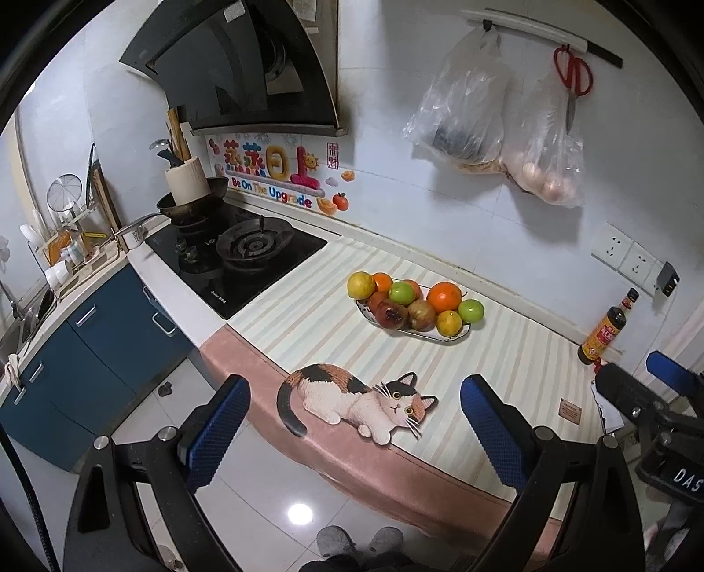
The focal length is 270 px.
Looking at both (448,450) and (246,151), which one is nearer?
(448,450)

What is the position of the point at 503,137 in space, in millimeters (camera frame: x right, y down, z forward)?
(290, -313, 397)

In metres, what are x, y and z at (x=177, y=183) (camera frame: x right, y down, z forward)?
(-0.650, -0.428, 0.778)

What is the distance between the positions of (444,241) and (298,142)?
54.7cm

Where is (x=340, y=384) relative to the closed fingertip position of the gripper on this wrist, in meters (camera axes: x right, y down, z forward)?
(-0.026, 0.132, 0.380)

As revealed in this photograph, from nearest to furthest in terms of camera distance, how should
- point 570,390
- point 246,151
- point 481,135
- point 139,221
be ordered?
point 481,135 < point 570,390 < point 139,221 < point 246,151

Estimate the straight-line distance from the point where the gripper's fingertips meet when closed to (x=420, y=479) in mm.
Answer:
383

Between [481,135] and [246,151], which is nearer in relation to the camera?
[481,135]

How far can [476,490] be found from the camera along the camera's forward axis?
1.147 ft

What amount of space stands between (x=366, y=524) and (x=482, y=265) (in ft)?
3.579

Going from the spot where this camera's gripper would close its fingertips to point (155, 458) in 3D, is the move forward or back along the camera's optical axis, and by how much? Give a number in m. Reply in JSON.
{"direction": "back", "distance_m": 0.077}

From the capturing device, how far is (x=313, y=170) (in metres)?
0.788

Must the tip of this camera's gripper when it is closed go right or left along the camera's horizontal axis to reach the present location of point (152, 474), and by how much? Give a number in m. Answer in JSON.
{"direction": "left", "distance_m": 0.057}

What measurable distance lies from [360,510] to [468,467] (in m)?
0.798

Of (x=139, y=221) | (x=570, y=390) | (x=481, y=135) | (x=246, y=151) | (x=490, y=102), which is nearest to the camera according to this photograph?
(x=490, y=102)

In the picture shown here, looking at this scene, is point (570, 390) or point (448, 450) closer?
point (448, 450)

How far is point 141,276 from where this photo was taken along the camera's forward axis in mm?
727

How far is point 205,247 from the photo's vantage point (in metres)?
0.827

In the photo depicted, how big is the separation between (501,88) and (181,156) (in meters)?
1.032

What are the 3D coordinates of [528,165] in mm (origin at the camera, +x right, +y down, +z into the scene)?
(308, -235, 360)

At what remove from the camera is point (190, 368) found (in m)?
1.337

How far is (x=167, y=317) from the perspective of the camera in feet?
2.104

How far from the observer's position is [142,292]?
3.085 feet

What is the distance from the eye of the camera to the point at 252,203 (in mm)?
1047

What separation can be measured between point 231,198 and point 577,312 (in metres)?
1.395

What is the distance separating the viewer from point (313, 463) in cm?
47.5

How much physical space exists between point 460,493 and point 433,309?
1.266 feet
